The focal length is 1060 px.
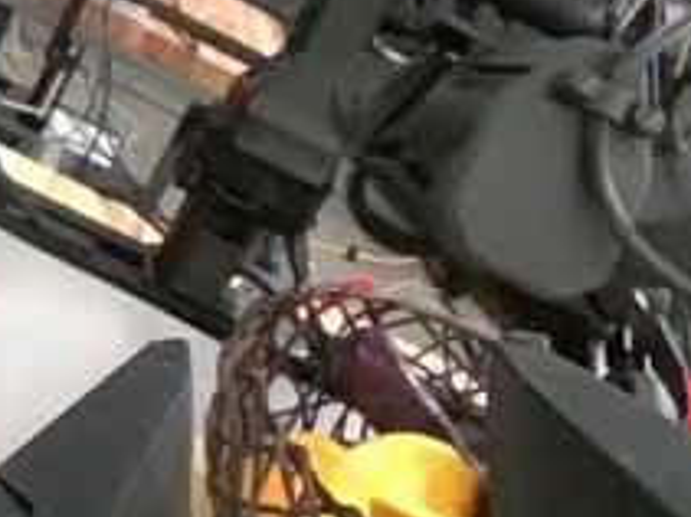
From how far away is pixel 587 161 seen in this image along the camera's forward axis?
0.332 metres

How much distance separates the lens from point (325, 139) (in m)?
0.627

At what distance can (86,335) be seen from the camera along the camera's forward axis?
0.575 metres

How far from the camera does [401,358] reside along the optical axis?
1.679 feet

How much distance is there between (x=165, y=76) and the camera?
5.097ft

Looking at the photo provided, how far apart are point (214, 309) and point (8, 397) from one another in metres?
0.201

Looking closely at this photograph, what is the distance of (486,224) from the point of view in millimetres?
324

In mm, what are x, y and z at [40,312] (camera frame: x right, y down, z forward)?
(-166, 29, 570)

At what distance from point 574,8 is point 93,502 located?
1.172 feet

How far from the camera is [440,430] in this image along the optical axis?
500mm

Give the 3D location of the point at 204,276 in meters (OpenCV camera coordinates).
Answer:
(-0.089, 0.011, 0.663)

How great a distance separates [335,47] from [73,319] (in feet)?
0.701

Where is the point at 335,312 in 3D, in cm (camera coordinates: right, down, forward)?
(-0.6, 2.6, 52.8)

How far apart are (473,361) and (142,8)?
1.188m

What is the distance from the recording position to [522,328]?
0.399 metres

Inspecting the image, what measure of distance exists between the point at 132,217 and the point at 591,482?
699 millimetres

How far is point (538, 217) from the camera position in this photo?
32.9cm
